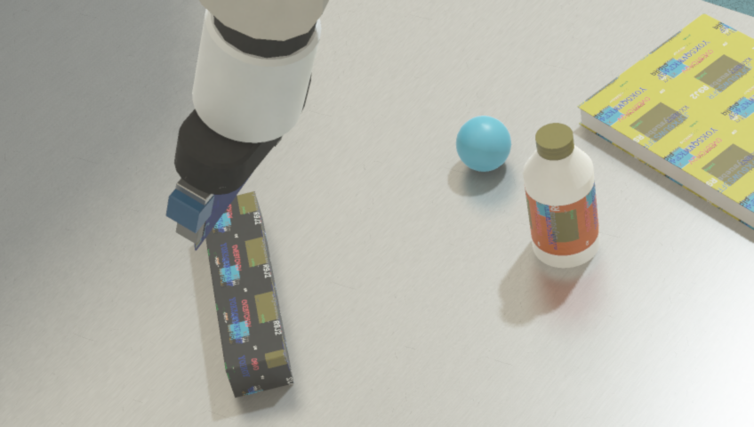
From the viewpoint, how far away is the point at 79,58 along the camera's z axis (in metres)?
1.684

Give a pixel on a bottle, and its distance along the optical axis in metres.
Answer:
(561, 199), 1.323 metres

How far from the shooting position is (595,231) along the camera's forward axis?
4.493 feet

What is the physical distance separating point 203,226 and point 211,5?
7.86 inches

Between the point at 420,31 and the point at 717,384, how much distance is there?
0.520 meters

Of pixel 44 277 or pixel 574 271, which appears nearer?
pixel 574 271

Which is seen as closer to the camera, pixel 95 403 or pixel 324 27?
pixel 95 403

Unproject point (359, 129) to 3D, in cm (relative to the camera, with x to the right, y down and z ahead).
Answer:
(-1.6, -7.8, 154.1)

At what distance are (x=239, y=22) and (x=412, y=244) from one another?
508 millimetres

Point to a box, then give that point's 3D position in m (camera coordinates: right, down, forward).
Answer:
[247,300], at (-0.106, 0.071, 1.362)

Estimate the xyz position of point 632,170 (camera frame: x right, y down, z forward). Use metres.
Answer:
(0.222, -0.038, 1.448)

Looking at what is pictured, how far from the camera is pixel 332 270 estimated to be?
142.0cm

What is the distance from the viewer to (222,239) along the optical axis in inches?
55.75

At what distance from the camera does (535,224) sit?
1.360 metres

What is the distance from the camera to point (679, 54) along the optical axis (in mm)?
1511

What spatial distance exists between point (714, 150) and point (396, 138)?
0.291 metres

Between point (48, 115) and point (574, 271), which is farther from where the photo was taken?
point (48, 115)

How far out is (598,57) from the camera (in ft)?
5.115

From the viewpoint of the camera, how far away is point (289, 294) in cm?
140.8
